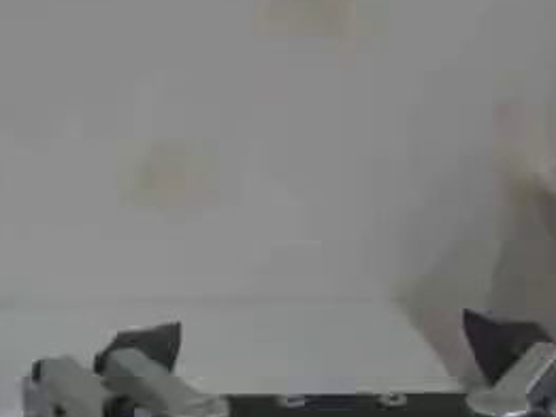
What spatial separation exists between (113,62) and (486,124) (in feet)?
1.286

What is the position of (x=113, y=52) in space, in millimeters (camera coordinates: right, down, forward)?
(-159, -152, 670)

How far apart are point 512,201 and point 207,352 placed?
37.1 centimetres

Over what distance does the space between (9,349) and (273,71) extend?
358 millimetres

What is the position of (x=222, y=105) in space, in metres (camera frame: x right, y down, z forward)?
(-0.055, -0.104, 0.695)

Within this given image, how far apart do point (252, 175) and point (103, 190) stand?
0.494 feet

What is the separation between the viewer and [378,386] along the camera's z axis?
58.7cm

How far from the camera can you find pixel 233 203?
72.1 cm

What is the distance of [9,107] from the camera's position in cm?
67.1

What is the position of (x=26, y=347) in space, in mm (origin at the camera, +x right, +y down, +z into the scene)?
(-225, 124, 633)

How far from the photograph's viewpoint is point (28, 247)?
27.82 inches

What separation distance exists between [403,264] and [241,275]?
176 mm

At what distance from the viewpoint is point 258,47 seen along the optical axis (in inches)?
27.02

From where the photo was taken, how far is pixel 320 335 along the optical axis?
675mm

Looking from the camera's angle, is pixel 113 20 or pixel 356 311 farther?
pixel 356 311

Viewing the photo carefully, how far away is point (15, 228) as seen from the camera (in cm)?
70.0

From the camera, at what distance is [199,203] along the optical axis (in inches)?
28.22

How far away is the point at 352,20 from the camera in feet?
2.269

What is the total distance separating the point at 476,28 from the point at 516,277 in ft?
0.925

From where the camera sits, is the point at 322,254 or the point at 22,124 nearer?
the point at 22,124
